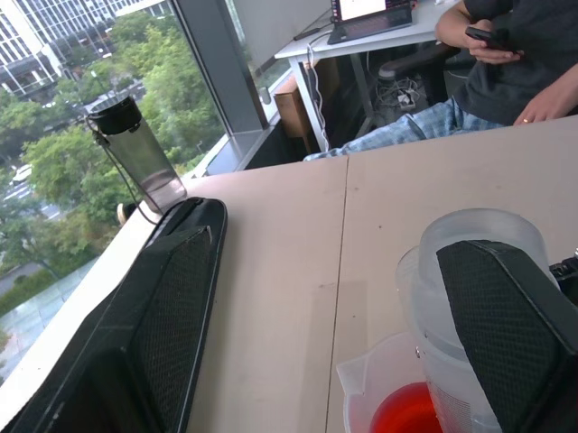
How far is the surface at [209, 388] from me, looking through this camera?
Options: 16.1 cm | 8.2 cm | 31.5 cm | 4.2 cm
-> 31.5 cm
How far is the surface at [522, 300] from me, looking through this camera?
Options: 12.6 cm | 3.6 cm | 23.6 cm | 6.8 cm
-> 6.8 cm
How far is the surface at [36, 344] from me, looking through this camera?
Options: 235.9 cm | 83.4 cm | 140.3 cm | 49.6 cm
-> 49.6 cm
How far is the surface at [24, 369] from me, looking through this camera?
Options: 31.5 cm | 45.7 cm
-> 45.7 cm
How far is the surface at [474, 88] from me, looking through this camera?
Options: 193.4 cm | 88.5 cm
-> 88.5 cm
